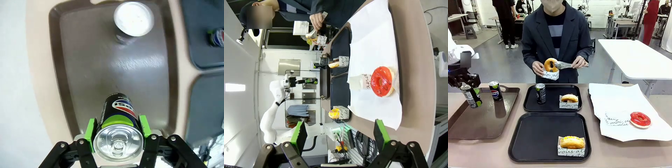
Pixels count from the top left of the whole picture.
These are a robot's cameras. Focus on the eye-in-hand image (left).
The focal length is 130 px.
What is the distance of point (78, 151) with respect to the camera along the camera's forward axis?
9.2cm

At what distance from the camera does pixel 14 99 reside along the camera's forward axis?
31.6 cm

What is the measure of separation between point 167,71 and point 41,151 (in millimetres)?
484

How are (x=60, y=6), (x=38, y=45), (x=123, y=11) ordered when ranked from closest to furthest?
(x=123, y=11)
(x=60, y=6)
(x=38, y=45)

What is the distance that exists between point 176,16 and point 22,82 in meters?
0.46

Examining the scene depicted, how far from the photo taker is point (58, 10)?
0.800 ft

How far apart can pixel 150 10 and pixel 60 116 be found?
0.36m

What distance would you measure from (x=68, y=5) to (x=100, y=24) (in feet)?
0.30

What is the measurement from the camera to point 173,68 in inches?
11.16

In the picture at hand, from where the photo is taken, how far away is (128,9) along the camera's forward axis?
0.508ft

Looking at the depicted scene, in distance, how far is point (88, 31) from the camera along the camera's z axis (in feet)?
0.89

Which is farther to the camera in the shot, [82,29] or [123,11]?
[82,29]

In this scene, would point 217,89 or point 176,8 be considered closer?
point 176,8

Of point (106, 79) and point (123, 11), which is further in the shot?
point (106, 79)

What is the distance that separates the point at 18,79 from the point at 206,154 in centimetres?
99.1

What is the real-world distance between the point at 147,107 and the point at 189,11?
0.29 m

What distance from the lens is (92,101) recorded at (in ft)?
1.03

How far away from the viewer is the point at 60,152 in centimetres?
8.9

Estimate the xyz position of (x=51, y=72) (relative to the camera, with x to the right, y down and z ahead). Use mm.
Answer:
(-153, -34, 296)

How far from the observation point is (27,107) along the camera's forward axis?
1.054 feet

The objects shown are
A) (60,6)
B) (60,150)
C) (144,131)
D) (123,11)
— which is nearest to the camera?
(60,150)

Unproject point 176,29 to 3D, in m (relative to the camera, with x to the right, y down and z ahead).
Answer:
(0.164, -0.144, 0.273)

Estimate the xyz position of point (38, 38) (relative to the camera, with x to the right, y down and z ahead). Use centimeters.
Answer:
(-19.1, -12.2, 27.4)
